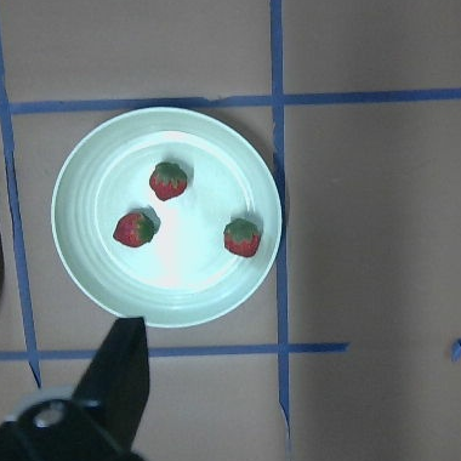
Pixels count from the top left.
**Question:** depth of the plate at (97,257)
Tell me briefly.
**Answer:** Roughly 20.1 in from the viewpoint.

**Question:** Please say whether the plate at (97,257) lies to the right of the robot's hand. True or false?
**Answer:** false

